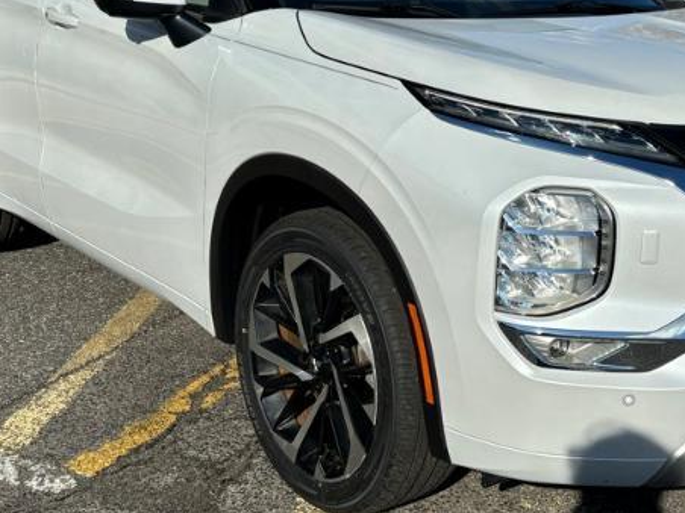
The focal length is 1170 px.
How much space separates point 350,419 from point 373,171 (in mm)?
672

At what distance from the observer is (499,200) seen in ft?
8.18

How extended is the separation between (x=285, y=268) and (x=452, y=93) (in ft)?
2.41

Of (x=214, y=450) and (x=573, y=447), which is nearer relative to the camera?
(x=573, y=447)

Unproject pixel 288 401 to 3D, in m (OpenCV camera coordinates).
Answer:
(-0.14, 0.40, 3.27)

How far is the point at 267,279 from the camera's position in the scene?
323 cm

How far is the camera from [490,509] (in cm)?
325

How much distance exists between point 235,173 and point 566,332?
3.71ft

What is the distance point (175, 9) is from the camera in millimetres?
3332

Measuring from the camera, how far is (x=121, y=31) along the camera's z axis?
12.3ft

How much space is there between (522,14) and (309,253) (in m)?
1.08

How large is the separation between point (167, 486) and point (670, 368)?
1.59 meters

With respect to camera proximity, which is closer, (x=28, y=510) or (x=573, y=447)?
(x=573, y=447)

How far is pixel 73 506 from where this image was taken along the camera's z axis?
11.0 ft

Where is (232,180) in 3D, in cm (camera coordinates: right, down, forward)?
(-30, -21, 326)

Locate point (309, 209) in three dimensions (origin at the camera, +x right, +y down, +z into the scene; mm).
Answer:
(-82, -123, 3065)

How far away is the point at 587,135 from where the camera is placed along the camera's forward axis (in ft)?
8.36

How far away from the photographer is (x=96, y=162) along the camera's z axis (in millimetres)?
3995

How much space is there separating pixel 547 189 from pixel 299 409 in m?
1.07

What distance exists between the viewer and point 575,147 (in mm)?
2531
